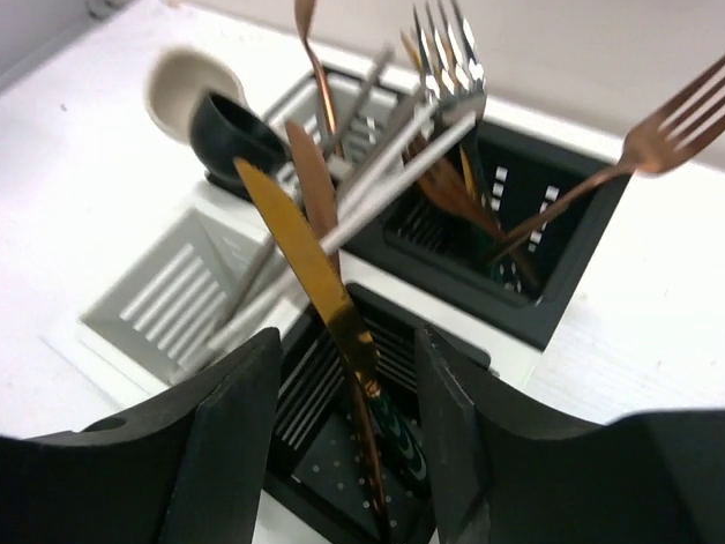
<question>Checking: how far is point column 406, row 45 from point column 380, row 500?
a. 11.3 cm
b. 23.8 cm</question>
<answer>b</answer>
<question>Checking: how far is point column 380, row 500 from my camera right now?
a. 59.0 cm
b. 24.6 cm
c. 38.1 cm</question>
<answer>b</answer>
<question>Estimate the distance between the camera and point column 456, row 352.
a. 11.5 cm
b. 2.6 cm
c. 5.4 cm</question>
<answer>a</answer>
